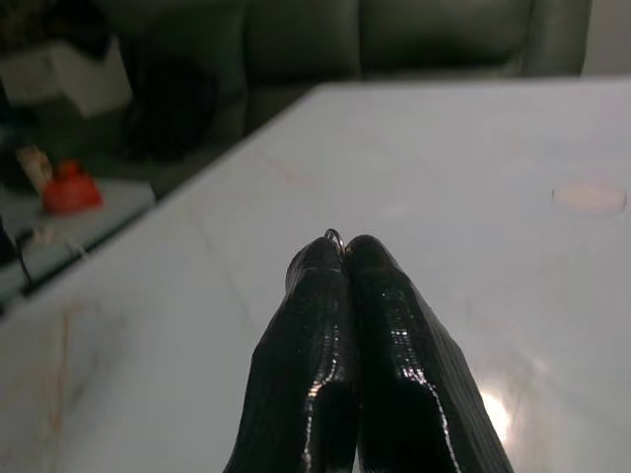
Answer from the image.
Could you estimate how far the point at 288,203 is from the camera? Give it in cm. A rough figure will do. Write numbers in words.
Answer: thirty-six centimetres
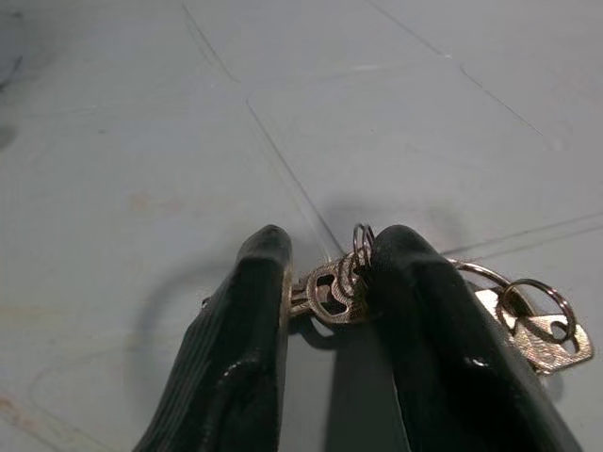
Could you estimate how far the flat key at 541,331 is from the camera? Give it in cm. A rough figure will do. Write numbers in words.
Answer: ten centimetres
